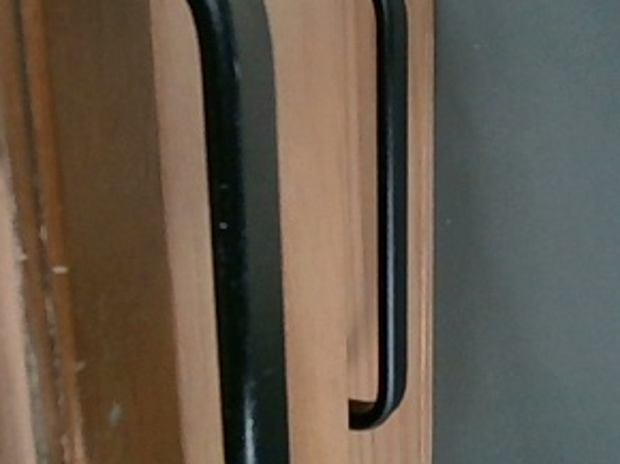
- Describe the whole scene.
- Two black, bar-shaped handles run vertically in front of light brown wood, one closer to the camera than the other. Darker, worn-looking wood is on the left, and a smooth grey surface fills the right side. The image is a little blurry.
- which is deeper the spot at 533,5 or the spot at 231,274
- The spot at 533,5.
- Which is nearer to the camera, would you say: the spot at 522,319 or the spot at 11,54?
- The spot at 11,54.
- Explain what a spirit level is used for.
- A spirit level is used to check whether a surface is perfectly horizontal or vertical.
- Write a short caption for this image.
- Black handles on wood
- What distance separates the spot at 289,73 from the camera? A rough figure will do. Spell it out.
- Two hundred twenty-three millimetres.
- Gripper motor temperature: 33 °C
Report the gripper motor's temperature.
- 33 °C
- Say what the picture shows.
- The picture shows a close-up of two black bar-shaped handles in front of wooden surfaces, with a plain grey area on the right.
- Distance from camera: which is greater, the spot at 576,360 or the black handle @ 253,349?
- The spot at 576,360.
